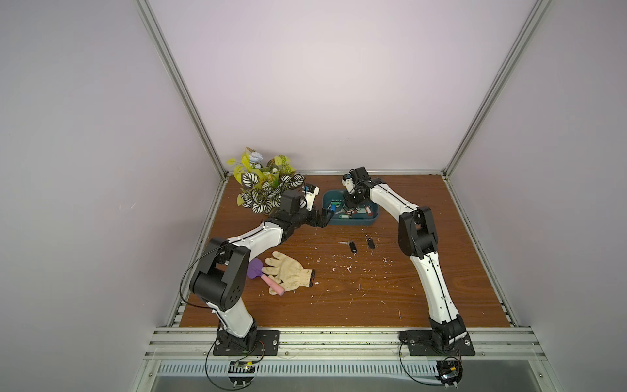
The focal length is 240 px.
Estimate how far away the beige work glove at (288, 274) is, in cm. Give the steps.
Endpoints: (282, 286), (294, 261)
Actual size ≈ 10.0 cm
Size in the image = √((294 − 282)² + (286 − 261)²) = 28 px
Depth = focal length × actual size ÷ size in the image = 240 × 10.0 ÷ 28 = 85.7 cm
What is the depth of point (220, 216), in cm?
110.9
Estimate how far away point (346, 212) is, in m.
1.076
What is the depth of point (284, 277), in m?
0.883
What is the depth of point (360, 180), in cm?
89.4
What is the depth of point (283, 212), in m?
0.739
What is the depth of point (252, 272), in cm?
88.8
